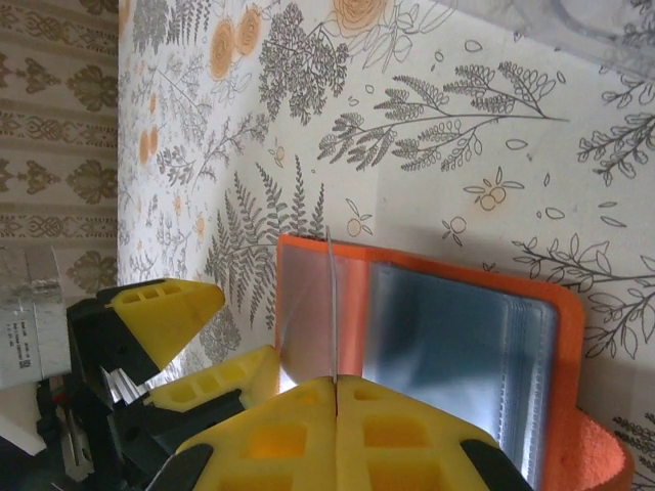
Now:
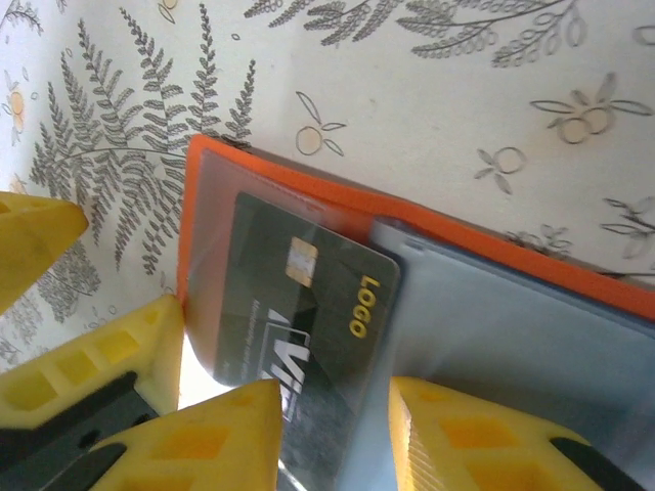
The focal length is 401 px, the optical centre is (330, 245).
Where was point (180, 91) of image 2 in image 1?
[286, 206]
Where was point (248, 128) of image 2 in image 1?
[321, 223]
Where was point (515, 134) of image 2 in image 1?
[458, 208]
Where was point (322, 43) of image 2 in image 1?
[356, 169]
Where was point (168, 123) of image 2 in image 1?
[279, 226]
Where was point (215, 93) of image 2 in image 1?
[304, 205]
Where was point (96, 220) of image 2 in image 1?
[240, 295]
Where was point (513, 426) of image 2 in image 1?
on the gripper
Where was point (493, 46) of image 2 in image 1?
[440, 160]
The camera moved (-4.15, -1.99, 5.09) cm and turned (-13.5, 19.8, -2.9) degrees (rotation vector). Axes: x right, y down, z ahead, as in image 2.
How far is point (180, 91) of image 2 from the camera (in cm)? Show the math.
Same point in image 1: (286, 206)
Lens distortion: small
Without the rotation = (286, 206) rotated by (13.5, -19.8, 2.9) degrees = (131, 89)
Shift in x = 131 - 180 = -49 px
Pixels from centre = 131 - 330 = -199 px
Depth = (focal length * move right - pixels from centre * move ahead) / shift = (401 * (-4.15) - (-199) * 5.09) / (-49) = (-1664.15 - (-1012.91)) / (-49) = -651.24 / (-49) = 13.3 cm
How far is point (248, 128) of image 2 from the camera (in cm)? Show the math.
Same point in image 1: (321, 223)
Lens distortion: small
Without the rotation = (321, 223) rotated by (13.5, -19.8, 2.9) degrees = (175, 115)
Shift in x = 175 - 248 = -73 px
Pixels from centre = 175 - 330 = -155 px
Depth = (focal length * move right - pixels from centre * move ahead) / shift = (401 * (-4.15) - (-155) * 5.09) / (-73) = (-1664.15 - (-788.95)) / (-73) = -875.2 / (-73) = 12.0 cm
